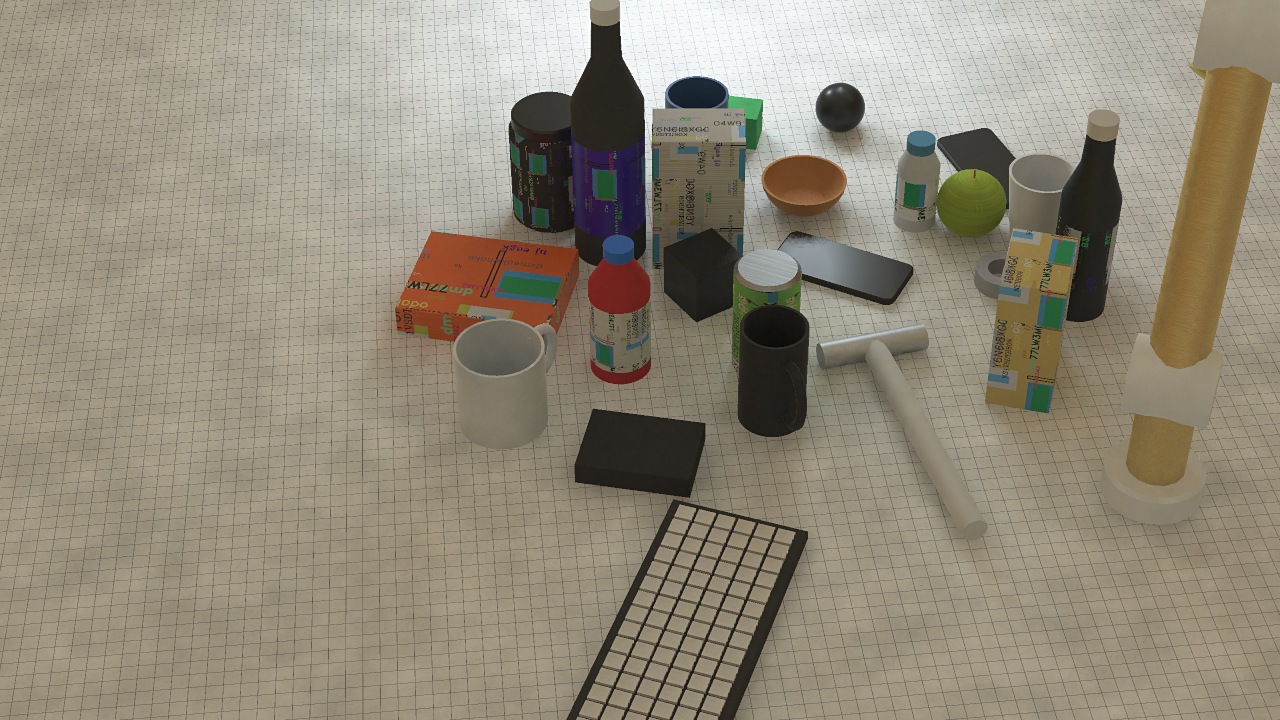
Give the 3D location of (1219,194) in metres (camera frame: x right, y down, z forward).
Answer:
(0.493, -0.141, 1.829)

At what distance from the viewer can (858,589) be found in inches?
75.74

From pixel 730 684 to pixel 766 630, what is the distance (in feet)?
0.24

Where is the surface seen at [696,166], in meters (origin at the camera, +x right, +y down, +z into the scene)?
(0.057, -0.197, 2.189)

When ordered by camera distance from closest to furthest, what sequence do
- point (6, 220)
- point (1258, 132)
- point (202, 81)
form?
point (1258, 132) < point (6, 220) < point (202, 81)

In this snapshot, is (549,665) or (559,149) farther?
(559,149)

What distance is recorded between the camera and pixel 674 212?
7.307 ft

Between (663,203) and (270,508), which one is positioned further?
(663,203)

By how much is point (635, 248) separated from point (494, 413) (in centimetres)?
32.1

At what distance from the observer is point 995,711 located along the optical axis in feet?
5.96

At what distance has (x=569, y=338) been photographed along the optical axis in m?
2.19

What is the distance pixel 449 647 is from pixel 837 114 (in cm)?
85.7

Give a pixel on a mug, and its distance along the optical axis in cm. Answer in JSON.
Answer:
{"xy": [773, 370], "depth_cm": 202.2}

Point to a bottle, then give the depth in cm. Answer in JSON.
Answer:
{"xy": [607, 143], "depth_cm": 217.5}

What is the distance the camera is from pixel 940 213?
2.30m

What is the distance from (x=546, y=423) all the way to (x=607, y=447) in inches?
3.40

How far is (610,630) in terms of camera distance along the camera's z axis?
6.142 ft

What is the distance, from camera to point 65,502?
2.02 m

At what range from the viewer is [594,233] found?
2.25m
